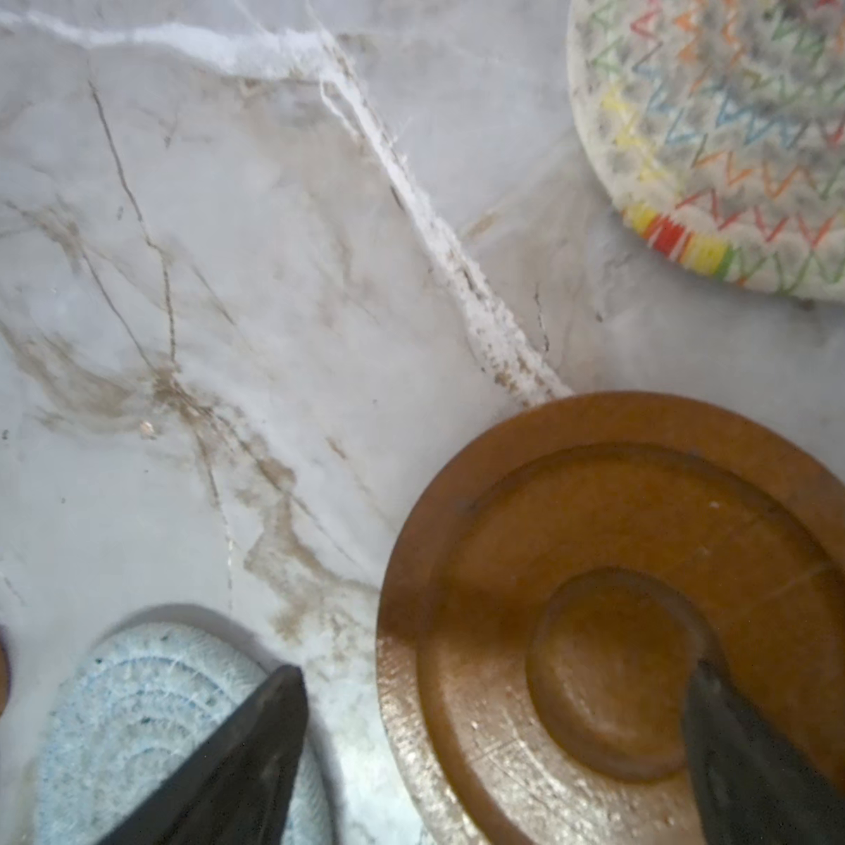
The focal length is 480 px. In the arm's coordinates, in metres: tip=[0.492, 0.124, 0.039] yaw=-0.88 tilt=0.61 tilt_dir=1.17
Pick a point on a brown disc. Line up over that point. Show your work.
Brown disc: at (629, 538)
Where the gripper would land: (504, 666)
Offset right in the picture ≈ 0.028 m
Offset up in the picture ≈ 0.028 m
Picture right, in the arm's axes = (cos(yaw), sin(yaw)) = (cos(-0.88), sin(-0.88)) = (0.637, -0.771)
Picture up, in the arm's axes = (-sin(yaw), cos(yaw)) = (0.771, 0.637)
Move = offset right × picture right + offset up × picture up = 0.028 × (0.637, -0.771) + 0.028 × (0.771, 0.637) = (0.039, -0.004) m
Goal = tip + move = (0.492, 0.124) + (0.039, -0.004) = (0.531, 0.120) m
Distance to move = √(0.039² + (-0.004)²) = 0.039 m
Lined up already (within 0.02 m)? 0.039 ≥ 0.02, so no
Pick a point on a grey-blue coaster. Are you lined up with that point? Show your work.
Grey-blue coaster: at (160, 684)
Where the gripper would land: (504, 666)
Offset right in the picture ≈ -0.101 m
Offset up in the picture ≈ -0.017 m
Picture right, in the arm's axes = (cos(yaw), sin(yaw)) = (cos(-0.88), sin(-0.88)) = (0.637, -0.771)
Picture up, in the arm's axes = (-sin(yaw), cos(yaw)) = (0.771, 0.637)
Move = offset right × picture right + offset up × picture up = -0.101 × (0.637, -0.771) + (-0.017) × (0.771, 0.637) = (-0.077, 0.067) m
Goal = tip + move = (0.492, 0.124) + (-0.077, 0.067) = (0.415, 0.191) m
Distance to move = √((-0.077)² + 0.067²) = 0.102 m
Lined up (within 0.02 m)? 0.102 ≥ 0.02, so no
